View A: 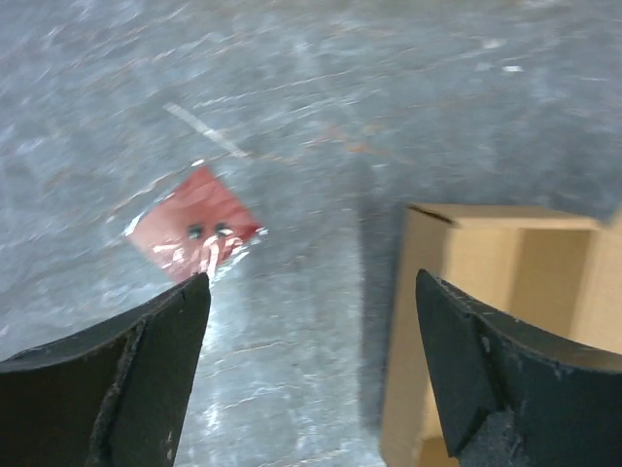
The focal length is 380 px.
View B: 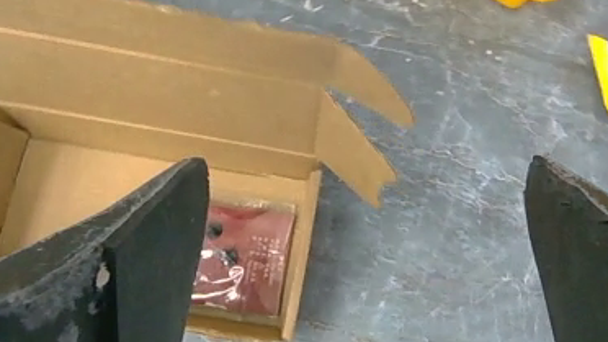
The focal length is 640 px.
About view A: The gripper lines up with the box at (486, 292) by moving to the right.
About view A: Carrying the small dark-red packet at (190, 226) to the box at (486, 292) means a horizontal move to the right in the frame.
